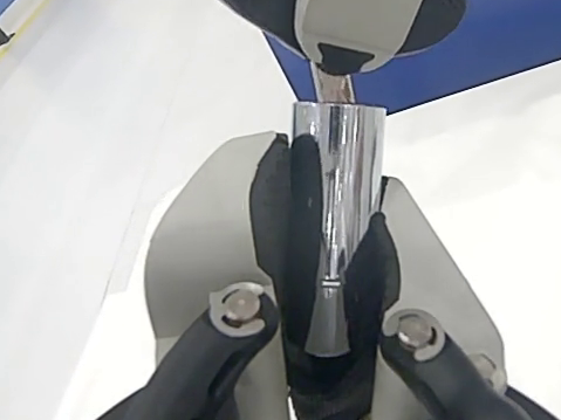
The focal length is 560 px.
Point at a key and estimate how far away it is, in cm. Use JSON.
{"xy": [330, 85], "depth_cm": 11.7}
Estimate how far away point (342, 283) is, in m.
0.108
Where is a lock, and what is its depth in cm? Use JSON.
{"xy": [337, 221], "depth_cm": 10.9}
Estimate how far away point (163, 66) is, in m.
2.580
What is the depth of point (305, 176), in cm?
11.2
